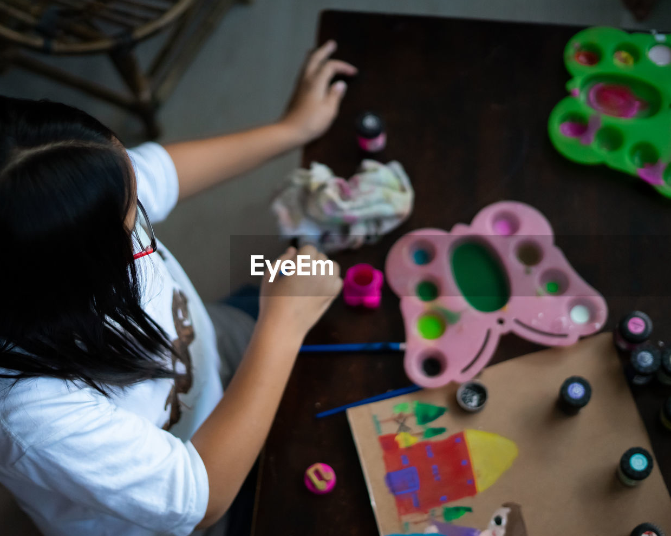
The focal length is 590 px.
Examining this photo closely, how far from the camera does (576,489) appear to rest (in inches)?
24.0

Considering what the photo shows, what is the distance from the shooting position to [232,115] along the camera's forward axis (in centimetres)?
165

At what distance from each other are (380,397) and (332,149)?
0.37 metres

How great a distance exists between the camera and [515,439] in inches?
25.0

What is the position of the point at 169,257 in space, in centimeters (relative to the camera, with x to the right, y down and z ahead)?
(-23, -1, 82)

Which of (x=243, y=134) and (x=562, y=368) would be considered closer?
(x=562, y=368)

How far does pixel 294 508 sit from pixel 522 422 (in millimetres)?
262

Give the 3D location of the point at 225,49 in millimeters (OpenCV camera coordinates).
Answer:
(-322, -642, 1729)

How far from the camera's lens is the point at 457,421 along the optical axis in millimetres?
653

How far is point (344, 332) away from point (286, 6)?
53.5 inches

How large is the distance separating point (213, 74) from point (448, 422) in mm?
1369

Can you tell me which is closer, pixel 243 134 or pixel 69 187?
pixel 69 187

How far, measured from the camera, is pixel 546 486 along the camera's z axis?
0.61 m

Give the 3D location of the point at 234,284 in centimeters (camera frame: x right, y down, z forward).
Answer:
(-23, 4, 133)

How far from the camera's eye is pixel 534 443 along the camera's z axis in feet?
2.08

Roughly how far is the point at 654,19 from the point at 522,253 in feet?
3.21

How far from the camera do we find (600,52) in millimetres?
854

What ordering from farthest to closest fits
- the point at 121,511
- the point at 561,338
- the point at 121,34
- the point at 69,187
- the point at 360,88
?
the point at 121,34 > the point at 360,88 > the point at 561,338 > the point at 121,511 > the point at 69,187

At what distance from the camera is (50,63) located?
5.63 feet

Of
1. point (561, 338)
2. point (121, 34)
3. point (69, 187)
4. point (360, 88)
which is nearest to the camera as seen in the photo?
point (69, 187)

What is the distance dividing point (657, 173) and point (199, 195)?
1115mm

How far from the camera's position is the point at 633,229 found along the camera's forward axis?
742 millimetres

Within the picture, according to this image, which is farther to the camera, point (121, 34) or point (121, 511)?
point (121, 34)
